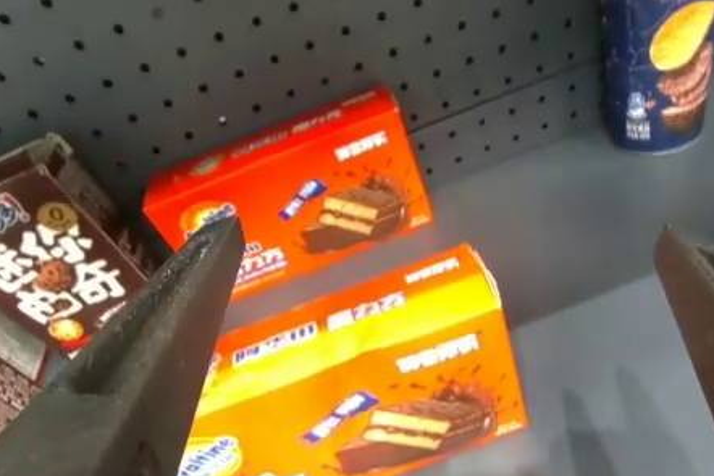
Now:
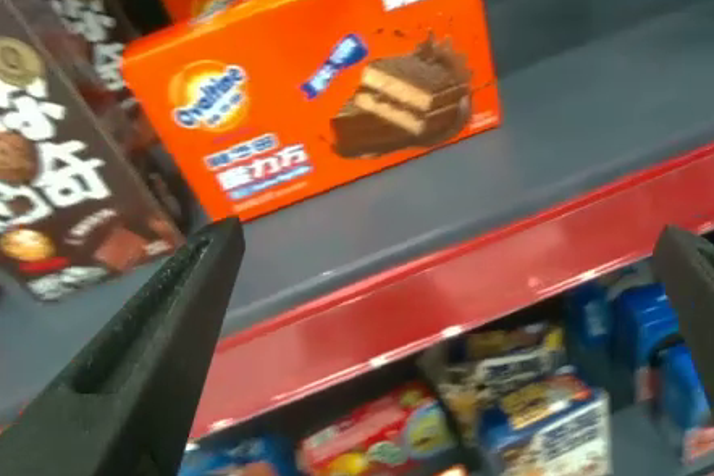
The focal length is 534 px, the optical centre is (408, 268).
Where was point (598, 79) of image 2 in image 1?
[640, 364]
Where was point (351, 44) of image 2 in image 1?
[359, 399]
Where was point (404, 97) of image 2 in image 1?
[420, 427]
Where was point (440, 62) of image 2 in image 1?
[462, 399]
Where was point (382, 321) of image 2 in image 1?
out of view
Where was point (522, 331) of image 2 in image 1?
out of view
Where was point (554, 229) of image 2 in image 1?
out of view
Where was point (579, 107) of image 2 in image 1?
[617, 413]
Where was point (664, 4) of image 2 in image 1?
out of view
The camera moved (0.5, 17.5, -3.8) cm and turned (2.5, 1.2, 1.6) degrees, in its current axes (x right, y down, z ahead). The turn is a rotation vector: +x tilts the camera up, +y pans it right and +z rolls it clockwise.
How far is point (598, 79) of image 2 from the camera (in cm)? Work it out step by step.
Match in image 1: (640, 364)
Lens distortion: small
With the camera's turn undone = (640, 364) rotated by (-2.5, -1.2, -1.6) degrees = (632, 381)
Shift in y = 381 - 79 = 302 px
Pixels from centre = 381 - 268 = 113 px
Depth = (focal length * move down - pixels from centre * move ahead) / shift = (534 * 17.5 - 113 * (-3.8)) / 302 = (9345 - (-429.4)) / 302 = 9774.4 / 302 = 32.4 cm
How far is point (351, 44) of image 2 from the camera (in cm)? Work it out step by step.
Match in image 1: (359, 399)
Lens distortion: small
With the camera's turn undone = (359, 399) rotated by (-2.5, -1.2, -1.6) degrees = (351, 426)
Shift in y = 426 - 44 = 382 px
Pixels from centre = 426 - 268 = 158 px
Depth = (focal length * move down - pixels from centre * move ahead) / shift = (534 * 17.5 - 158 * (-3.8)) / 382 = (9345 - (-600.4)) / 382 = 9945.4 / 382 = 26.0 cm
